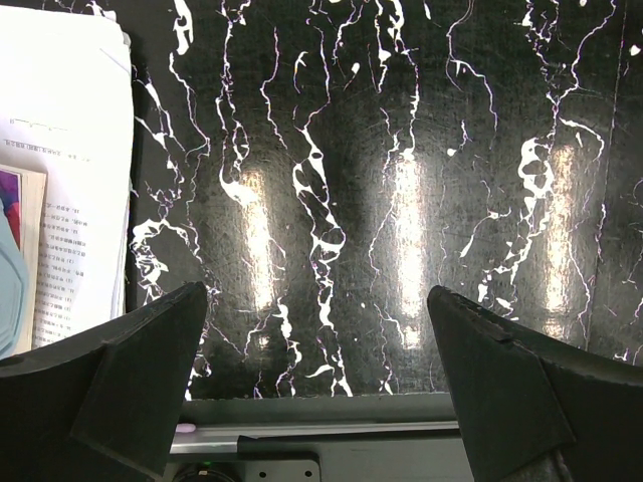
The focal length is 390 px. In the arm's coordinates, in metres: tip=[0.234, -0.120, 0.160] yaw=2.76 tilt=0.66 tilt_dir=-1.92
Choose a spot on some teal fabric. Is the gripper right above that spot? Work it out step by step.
Teal fabric: pixel (14, 276)
Where the gripper would land: (325, 229)
Error right in the image ≈ -0.203 m
Error up in the image ≈ -0.025 m
Image right, in the arm's axes = (cos(yaw), sin(yaw)) = (cos(2.76), sin(2.76)) = (-0.928, 0.372)
Image up, in the arm's axes = (-sin(yaw), cos(yaw)) = (-0.372, -0.928)
Move = error right · image right + error up · image up = -0.203 · (-0.928, 0.372) + (-0.025) · (-0.372, -0.928) = (0.198, -0.052) m
New position = tip + move = (0.234, -0.120) + (0.198, -0.052) = (0.432, -0.172) m
Length of the move = √(0.198² + (-0.052)²) = 0.205 m
Lined up (within 0.02 m)? 0.205 ≥ 0.02, so no
